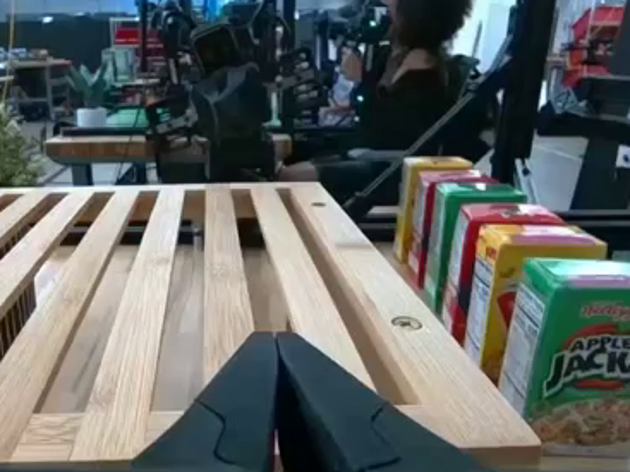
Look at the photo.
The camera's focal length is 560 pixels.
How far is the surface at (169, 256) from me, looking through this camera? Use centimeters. Roughly 23.5 centimeters.
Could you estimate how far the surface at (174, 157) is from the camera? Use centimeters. About 59.8 centimeters from the camera.
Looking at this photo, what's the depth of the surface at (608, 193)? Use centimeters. I'd estimate 372.9 centimeters.
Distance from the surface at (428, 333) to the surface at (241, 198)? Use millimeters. I get 194 millimeters.
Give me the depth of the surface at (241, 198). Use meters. Around 0.351 meters.
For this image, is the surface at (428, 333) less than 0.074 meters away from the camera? No
